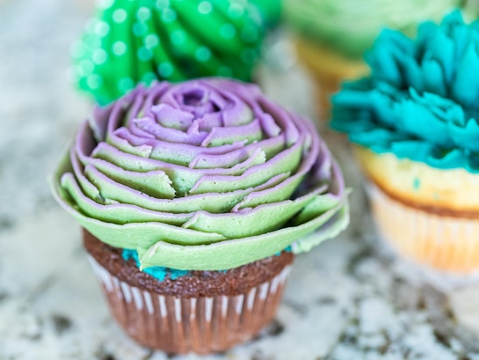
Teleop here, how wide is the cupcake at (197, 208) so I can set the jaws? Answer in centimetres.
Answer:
7.5 cm
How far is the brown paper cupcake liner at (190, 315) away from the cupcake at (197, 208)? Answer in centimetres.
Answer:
3.8 cm
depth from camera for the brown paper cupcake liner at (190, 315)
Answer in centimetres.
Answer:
29.6 cm
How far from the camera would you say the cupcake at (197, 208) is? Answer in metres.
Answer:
0.275 m
